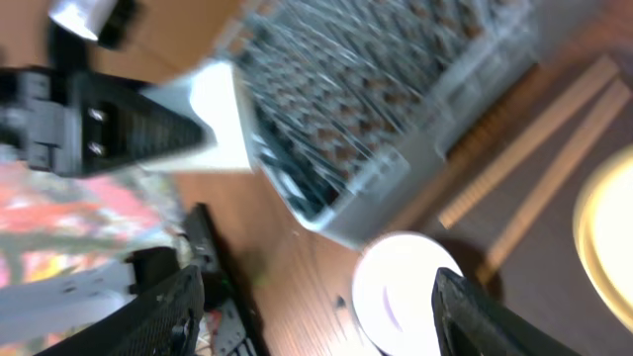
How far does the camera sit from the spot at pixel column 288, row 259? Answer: roughly 0.497 m
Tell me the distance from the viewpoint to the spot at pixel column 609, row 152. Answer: roughly 0.305 m
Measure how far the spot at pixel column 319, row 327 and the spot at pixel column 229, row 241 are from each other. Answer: roughly 0.243 m
